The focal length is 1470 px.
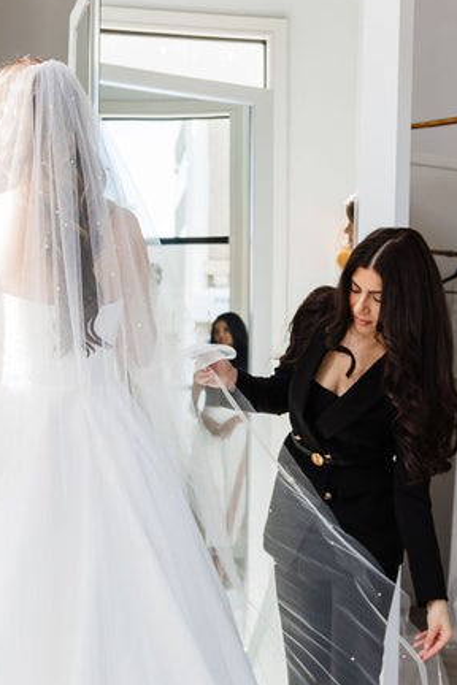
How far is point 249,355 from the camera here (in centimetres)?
371

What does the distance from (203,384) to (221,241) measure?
0.70 metres

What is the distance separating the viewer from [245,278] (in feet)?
12.2

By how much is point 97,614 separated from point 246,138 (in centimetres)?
173

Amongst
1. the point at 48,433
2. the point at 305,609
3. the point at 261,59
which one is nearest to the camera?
the point at 48,433

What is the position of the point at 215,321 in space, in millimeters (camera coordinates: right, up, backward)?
(-33, 52, -3699)

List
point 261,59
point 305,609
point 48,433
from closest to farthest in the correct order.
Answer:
point 48,433 < point 305,609 < point 261,59

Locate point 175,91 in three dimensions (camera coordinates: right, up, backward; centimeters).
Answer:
(-13, 63, -383)

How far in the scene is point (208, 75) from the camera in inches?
150

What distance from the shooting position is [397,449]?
3143 mm

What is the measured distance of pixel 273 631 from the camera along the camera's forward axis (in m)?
2.94

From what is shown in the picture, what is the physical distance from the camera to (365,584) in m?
2.88

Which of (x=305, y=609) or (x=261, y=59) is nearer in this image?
(x=305, y=609)

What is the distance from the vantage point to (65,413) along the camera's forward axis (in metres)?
2.45

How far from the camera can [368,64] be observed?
3.67m

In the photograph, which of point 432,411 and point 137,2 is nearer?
point 432,411

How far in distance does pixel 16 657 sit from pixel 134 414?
0.48 metres

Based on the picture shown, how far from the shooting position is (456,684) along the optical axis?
5567mm

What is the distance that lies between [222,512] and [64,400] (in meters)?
0.48

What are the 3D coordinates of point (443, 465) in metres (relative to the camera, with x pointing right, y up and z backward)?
(0.46, -0.26, -3.12)

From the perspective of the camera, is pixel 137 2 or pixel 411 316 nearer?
pixel 411 316

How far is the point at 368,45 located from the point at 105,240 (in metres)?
1.38

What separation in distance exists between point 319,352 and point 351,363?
81mm
